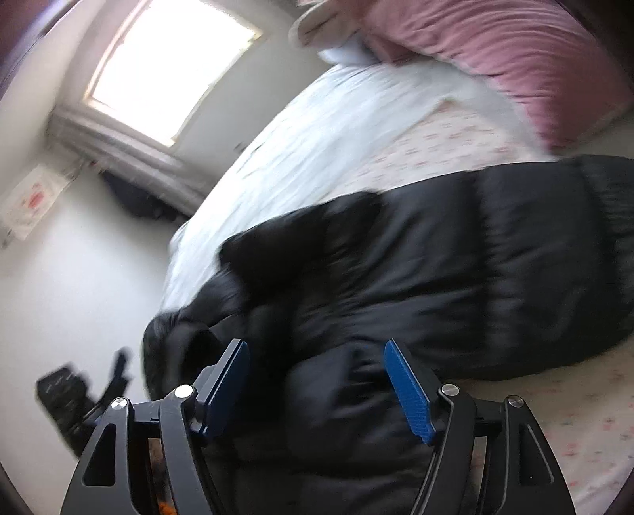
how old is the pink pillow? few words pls Can't tell from a photo
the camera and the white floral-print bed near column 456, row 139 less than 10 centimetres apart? No.
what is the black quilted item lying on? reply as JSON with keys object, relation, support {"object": "black quilted item", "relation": "on", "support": "bed"}
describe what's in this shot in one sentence A gripper with two blue-padded fingers is held in front of a black puffy quilted item on a bed, in a bedroom with a bright window and a pink pillow.
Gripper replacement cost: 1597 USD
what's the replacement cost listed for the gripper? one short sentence The gripper replacement cost is 1597 USD.
